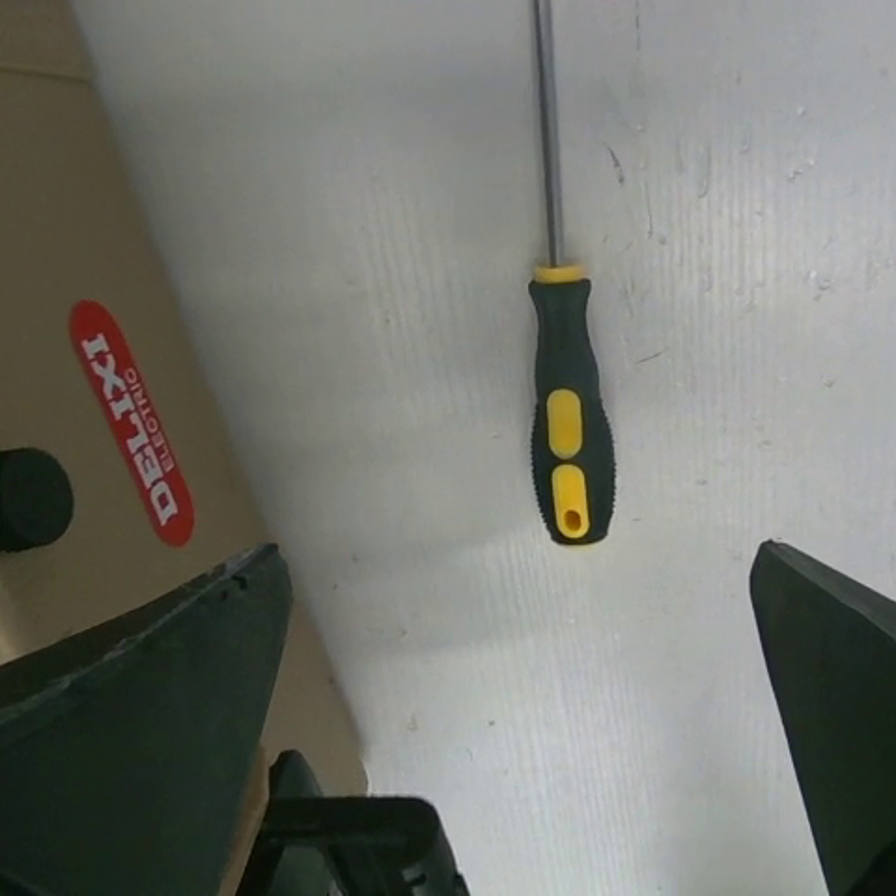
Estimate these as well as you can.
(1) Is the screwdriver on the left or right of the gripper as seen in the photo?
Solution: Right.
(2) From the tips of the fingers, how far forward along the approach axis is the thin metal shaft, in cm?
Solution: 16 centimetres.
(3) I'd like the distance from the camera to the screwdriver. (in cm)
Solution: 28 centimetres.
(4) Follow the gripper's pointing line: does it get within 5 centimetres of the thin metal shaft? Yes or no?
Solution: Yes.
